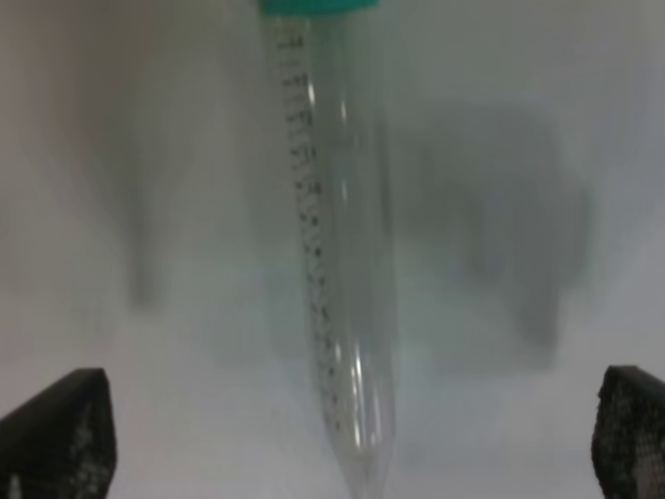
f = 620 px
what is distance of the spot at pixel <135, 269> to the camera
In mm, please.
149
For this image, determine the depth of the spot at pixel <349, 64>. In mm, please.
138
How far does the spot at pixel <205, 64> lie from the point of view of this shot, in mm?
138
